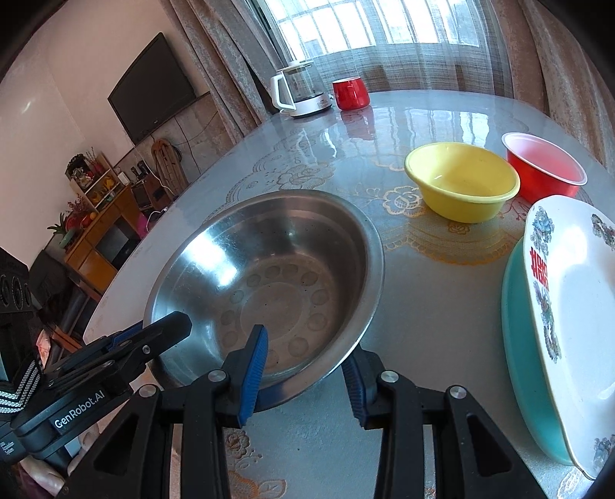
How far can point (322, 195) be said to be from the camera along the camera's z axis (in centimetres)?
16.8

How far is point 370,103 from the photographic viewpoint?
51.8 centimetres

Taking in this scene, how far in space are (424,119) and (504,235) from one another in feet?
1.130

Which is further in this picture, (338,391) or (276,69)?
(276,69)

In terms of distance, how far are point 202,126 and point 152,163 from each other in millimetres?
802

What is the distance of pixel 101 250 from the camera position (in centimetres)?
202.7

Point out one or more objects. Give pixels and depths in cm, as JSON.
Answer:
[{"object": "yellow bowl", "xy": [462, 181], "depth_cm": 20.1}]

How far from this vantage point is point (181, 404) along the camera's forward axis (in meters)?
0.065

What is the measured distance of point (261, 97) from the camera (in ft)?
2.932

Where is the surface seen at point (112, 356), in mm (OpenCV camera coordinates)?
(-97, 45, 84)

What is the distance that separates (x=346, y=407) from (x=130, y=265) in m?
0.436

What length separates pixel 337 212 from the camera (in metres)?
0.157

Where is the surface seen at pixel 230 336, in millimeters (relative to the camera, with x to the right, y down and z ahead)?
(-57, 54, 176)

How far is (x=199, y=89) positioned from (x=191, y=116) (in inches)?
9.62

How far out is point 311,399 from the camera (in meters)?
0.132

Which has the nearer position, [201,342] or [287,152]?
[201,342]

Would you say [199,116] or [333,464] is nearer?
[333,464]

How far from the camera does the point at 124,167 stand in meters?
1.843
